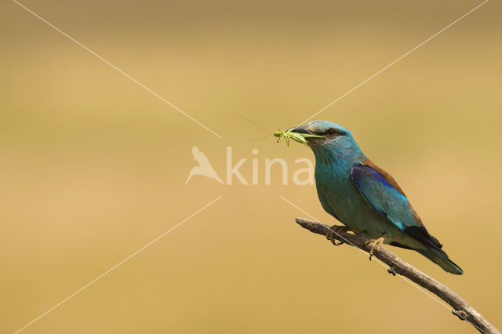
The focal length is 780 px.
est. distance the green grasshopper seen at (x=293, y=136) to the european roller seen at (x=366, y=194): 124 mm
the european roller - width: 90 mm
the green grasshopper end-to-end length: 65 mm
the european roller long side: 280 mm
